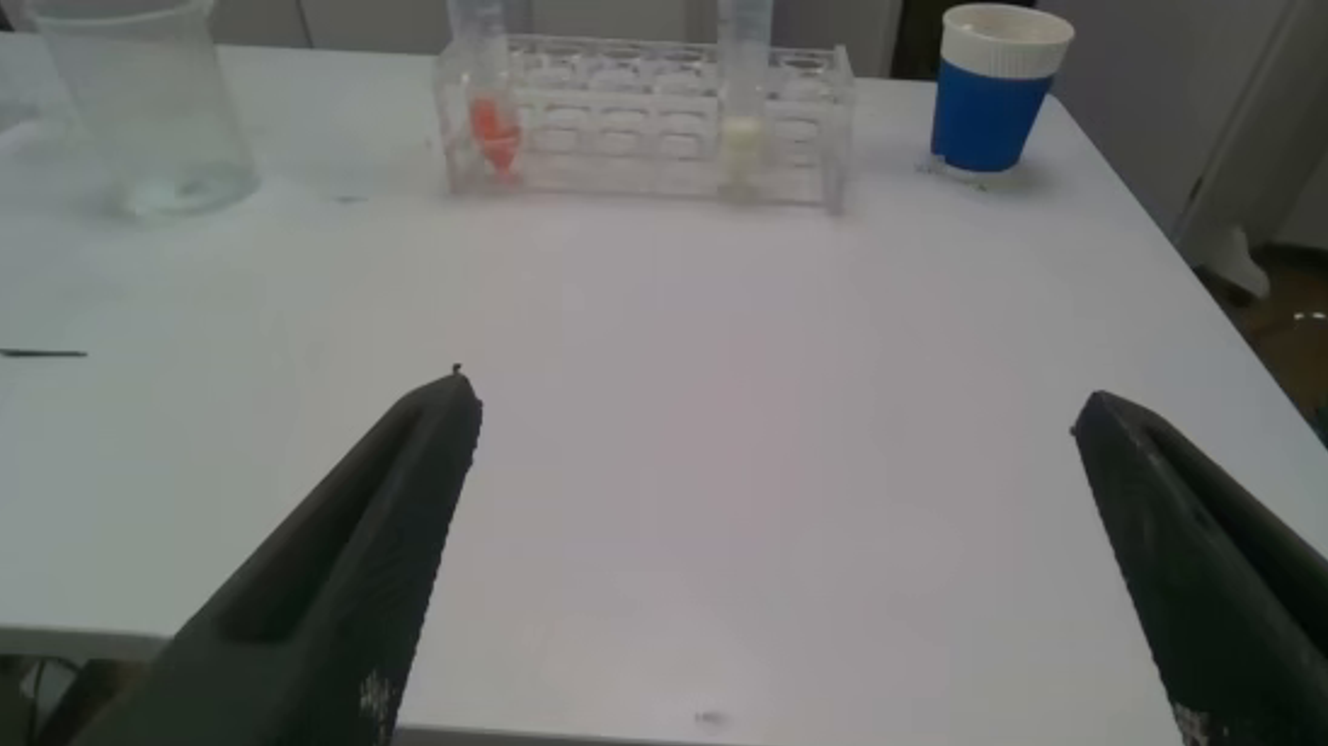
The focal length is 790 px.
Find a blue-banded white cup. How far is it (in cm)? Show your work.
Location: (1004, 39)
Endpoints: (937, 83), (1046, 93)
Span in the image = sqrt((1046 - 937)^2 + (93 - 83)^2) = 109 px
True span: about 6.5 cm
Depth = focal length * true span / span in the image = 790 * 6.5 / 109 = 47.1 cm
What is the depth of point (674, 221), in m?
0.461
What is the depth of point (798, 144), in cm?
47.4
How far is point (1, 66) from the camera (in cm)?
58.5
